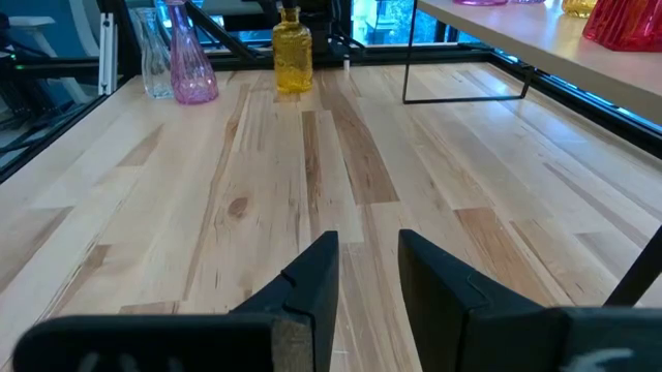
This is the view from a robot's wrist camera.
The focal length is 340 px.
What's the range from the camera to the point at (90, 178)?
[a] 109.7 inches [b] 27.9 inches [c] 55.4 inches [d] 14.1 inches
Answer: [d] 14.1 inches
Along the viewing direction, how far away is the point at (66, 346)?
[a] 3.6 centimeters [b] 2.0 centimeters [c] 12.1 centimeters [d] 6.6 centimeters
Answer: [a] 3.6 centimeters
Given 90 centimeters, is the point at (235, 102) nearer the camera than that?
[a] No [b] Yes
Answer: [b] Yes
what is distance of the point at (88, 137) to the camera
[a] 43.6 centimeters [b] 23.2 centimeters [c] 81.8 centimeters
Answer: [a] 43.6 centimeters
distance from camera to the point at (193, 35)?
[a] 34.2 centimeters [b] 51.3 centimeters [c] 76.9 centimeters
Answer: [b] 51.3 centimeters
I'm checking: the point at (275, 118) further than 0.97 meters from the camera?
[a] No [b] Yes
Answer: [a] No
